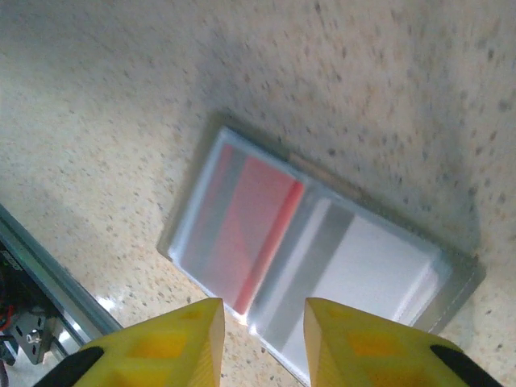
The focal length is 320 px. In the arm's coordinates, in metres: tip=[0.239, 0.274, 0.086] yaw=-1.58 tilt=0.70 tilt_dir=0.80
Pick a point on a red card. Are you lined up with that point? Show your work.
Red card: at (258, 226)
Spot straight below the gripper: (337, 269)
Error right in the picture ~ -0.043 m
Error up in the picture ~ 0.019 m
Picture right, in the arm's axes = (cos(yaw), sin(yaw)) = (cos(-1.58), sin(-1.58)) = (-0.009, -1.000)
Picture up, in the arm's axes = (-sin(yaw), cos(yaw)) = (1.000, -0.009)
Move = error right * picture right + error up * picture up = -0.043 * (-0.009, -1.000) + 0.019 * (1.000, -0.009) = (0.019, 0.043) m
New position = tip + move = (0.239, 0.274) + (0.019, 0.043) = (0.258, 0.317) m
Distance to move = sqrt(0.019**2 + 0.043**2) = 0.047 m
Lined up (within 0.02 m)? 0.047 >= 0.02, so no
